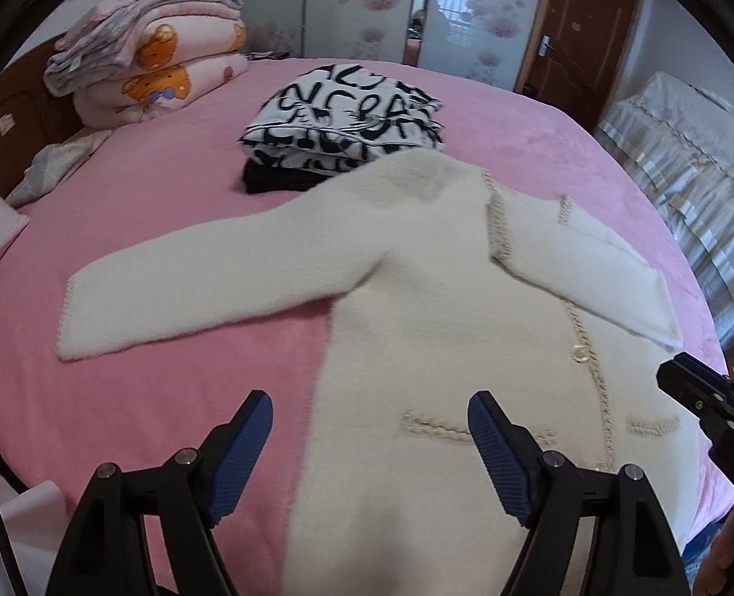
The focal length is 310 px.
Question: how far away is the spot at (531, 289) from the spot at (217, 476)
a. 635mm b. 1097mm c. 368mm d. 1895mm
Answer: c.

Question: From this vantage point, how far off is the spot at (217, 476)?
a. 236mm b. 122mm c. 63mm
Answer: c.

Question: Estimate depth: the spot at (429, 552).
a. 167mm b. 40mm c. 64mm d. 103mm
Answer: a.

